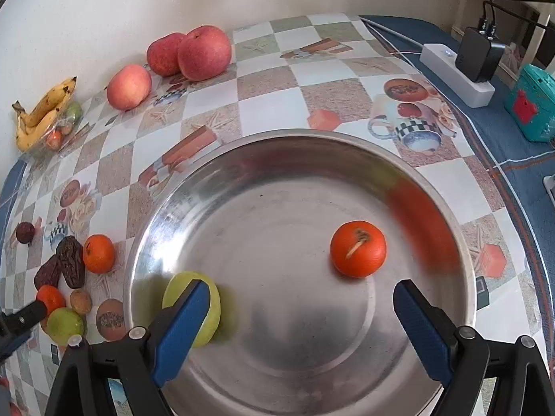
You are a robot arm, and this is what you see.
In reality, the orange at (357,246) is 35 mm wide.
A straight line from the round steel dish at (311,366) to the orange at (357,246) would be 85 mm long.
